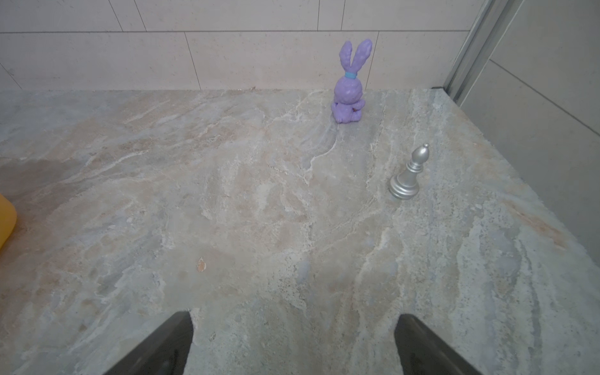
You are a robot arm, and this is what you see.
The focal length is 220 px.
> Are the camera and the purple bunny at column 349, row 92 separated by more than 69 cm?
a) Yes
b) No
b
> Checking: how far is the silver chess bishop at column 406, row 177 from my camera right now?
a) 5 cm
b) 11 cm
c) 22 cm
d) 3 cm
c
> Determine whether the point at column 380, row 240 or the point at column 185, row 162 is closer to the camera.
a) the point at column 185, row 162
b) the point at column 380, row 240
b
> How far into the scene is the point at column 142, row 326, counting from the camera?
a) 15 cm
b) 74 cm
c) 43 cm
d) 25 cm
a
